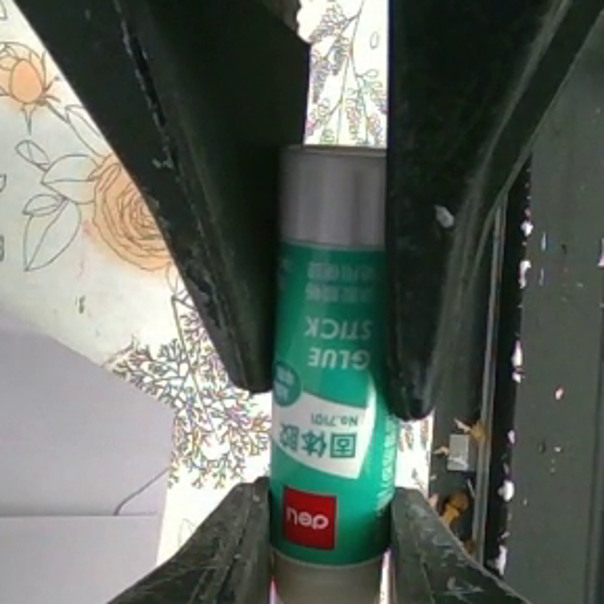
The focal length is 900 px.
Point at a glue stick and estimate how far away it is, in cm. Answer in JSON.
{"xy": [335, 435], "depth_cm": 12.8}
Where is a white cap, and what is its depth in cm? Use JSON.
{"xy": [322, 594], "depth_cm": 13.5}
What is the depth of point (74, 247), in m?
0.278
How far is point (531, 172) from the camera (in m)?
0.345
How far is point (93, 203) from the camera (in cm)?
28.1
